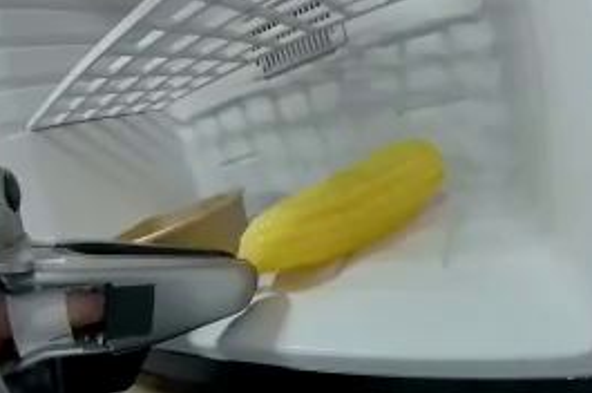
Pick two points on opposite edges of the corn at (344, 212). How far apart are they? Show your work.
Actual size ≈ 4.4 cm
Edges: (327, 180), (362, 247)
Apparent size = √((362 - 327)² + (247 - 180)²) = 76 px
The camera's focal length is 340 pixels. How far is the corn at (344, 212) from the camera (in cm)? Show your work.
Distance = focal length × actual size / apparent size = 340 × 4.4 / 76 = 19.7 cm
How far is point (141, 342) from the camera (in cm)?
11.3
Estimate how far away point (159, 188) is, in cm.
35.4
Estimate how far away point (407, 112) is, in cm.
27.9
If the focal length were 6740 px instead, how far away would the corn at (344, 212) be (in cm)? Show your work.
Distance = focal length × actual size / apparent size = 6740 × 4.4 / 76 = 390.2 cm
